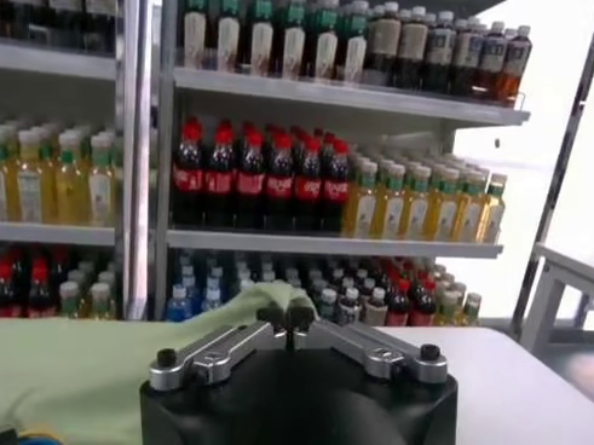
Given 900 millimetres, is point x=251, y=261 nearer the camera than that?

No.

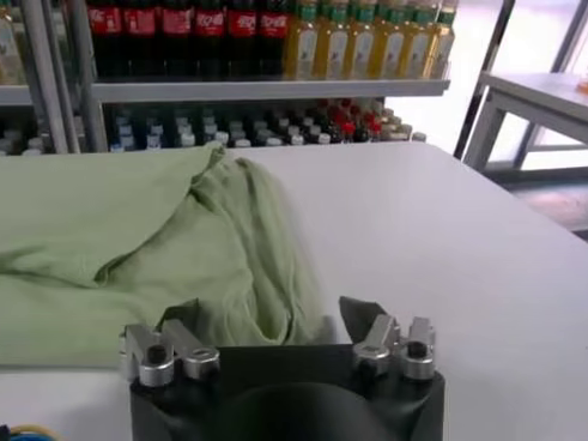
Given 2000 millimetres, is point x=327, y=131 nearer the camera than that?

Yes.

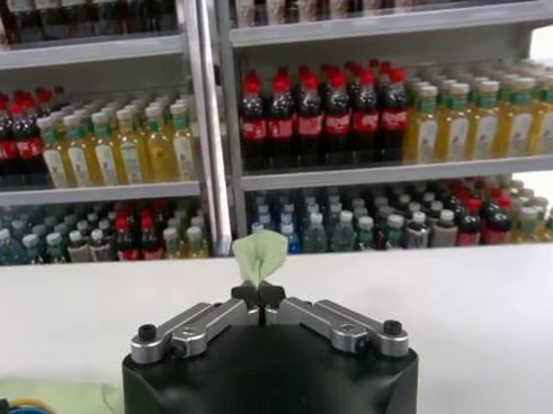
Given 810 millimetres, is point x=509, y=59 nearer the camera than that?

No.

